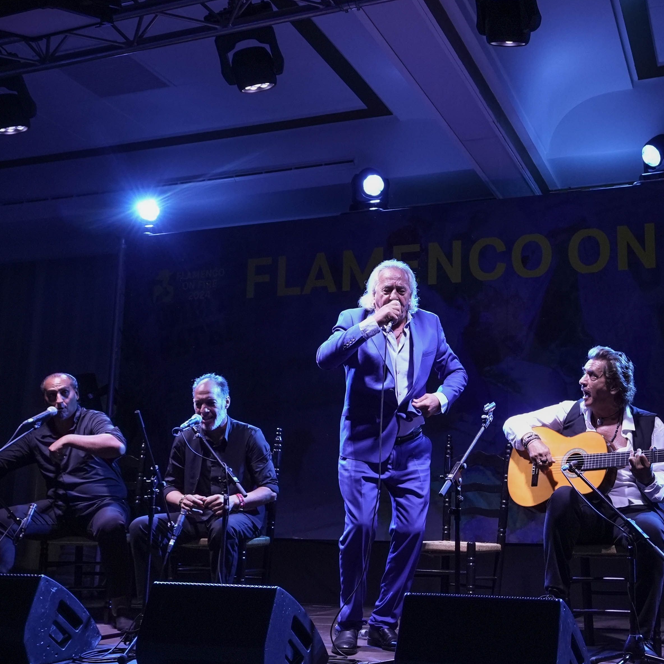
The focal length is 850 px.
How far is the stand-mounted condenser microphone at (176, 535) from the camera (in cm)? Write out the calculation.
Edge pixels: (185, 509), (166, 562)
True size across the view: about 27.5 cm
Size in the image = sqrt((185 - 166)^2 + (562 - 509)^2) = 56 px
Distance = focal length * true size / size in the image = 850 * 27.5 / 56 = 417.4 cm
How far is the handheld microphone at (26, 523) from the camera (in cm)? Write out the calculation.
Edge pixels: (34, 502), (15, 544)
True size across the view: about 25.7 cm
Size in the image = sqrt((34 - 15)^2 + (544 - 502)^2) = 46 px
Distance = focal length * true size / size in the image = 850 * 25.7 / 46 = 474.9 cm
